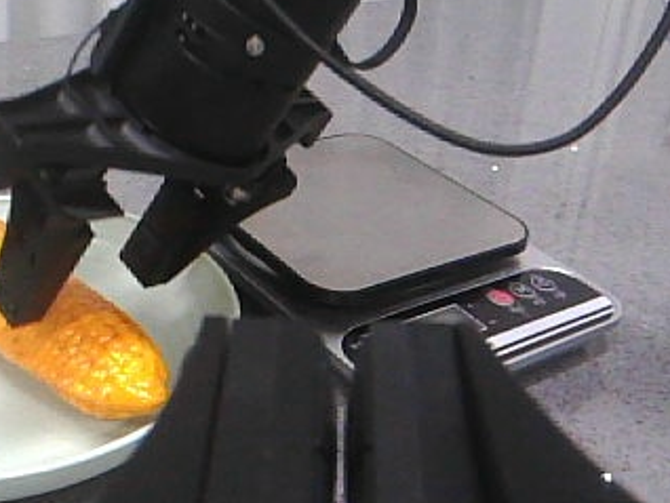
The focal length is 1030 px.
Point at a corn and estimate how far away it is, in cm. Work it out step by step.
Position in the image: (87, 350)
Edges: (15, 362), (76, 279)
Apparent size = √((76 - 15)² + (362 - 279)²) = 103 px
Actual size ≈ 4.0 cm
Distance = focal length × actual size / apparent size = 1030 × 4.0 / 103 = 40.0 cm
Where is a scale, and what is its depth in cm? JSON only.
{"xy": [378, 238], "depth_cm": 47.4}
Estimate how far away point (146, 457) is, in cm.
8.8
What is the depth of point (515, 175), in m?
0.641
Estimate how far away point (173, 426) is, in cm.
9.3
